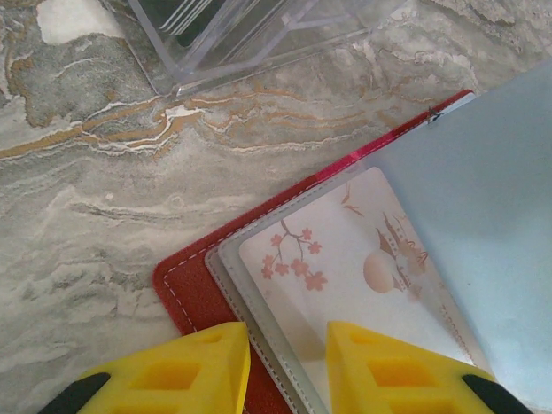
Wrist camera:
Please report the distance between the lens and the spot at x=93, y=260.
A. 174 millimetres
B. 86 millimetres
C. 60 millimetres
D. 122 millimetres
B.
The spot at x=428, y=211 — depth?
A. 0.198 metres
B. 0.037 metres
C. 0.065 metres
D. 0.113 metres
D.
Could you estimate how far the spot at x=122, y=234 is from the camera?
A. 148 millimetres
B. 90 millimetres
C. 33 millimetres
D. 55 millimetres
B.
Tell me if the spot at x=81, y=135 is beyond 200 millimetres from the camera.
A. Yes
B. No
B.
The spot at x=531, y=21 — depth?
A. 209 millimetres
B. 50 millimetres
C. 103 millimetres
A.
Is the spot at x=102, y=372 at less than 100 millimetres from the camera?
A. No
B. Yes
B.
